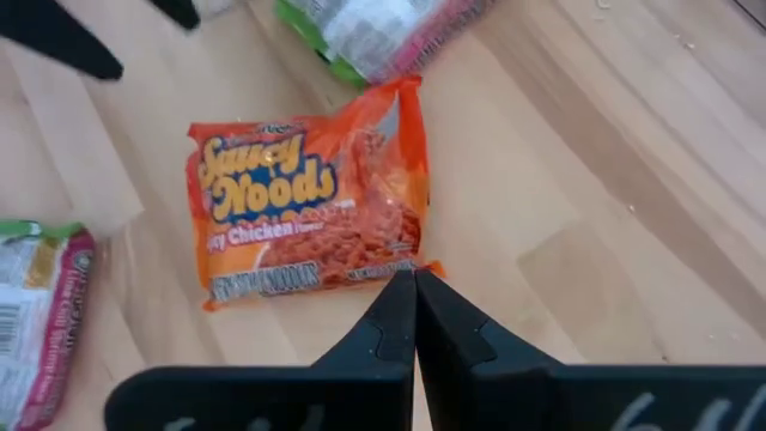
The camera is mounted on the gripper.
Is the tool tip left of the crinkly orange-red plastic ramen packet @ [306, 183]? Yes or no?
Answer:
No.
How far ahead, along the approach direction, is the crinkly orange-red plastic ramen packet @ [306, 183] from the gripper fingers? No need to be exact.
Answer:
About 10 centimetres.
